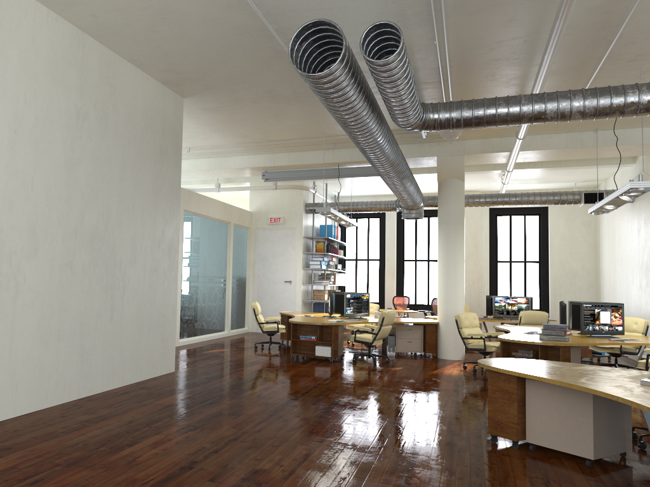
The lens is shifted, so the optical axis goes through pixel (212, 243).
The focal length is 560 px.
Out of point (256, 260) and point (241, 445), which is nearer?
point (241, 445)

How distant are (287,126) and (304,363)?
4.46 metres

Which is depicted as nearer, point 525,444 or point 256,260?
point 525,444

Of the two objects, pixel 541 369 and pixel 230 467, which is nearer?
pixel 230 467

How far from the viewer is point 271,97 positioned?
357 inches

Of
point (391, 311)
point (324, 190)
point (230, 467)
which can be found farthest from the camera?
point (324, 190)

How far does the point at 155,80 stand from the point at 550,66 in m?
5.14

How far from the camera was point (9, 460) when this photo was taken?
446cm

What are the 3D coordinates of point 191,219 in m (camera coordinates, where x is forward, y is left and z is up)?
(13.10, 0.49, 0.57)

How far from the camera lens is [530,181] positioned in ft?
50.6

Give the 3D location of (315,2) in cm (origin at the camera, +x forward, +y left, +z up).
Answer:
(597, -109, 255)

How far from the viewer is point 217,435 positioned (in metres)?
5.33

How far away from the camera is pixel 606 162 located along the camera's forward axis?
12.6 meters

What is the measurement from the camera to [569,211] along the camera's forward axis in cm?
1644

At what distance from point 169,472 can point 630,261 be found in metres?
13.0

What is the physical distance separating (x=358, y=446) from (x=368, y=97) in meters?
3.60

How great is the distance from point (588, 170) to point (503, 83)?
7.70 m

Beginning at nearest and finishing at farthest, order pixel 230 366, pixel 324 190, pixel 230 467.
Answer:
1. pixel 230 467
2. pixel 230 366
3. pixel 324 190

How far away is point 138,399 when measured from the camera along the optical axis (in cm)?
684

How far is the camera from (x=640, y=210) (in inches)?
471

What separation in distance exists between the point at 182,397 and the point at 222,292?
782cm

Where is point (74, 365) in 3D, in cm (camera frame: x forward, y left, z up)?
(669, 164, -145)

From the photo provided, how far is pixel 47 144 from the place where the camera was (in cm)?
626
